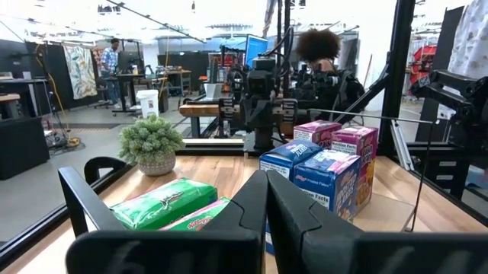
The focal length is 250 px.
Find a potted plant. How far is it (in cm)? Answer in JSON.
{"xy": [151, 141], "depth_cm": 57.4}
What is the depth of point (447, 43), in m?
2.913
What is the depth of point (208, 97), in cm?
210.0
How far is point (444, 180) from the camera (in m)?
0.728
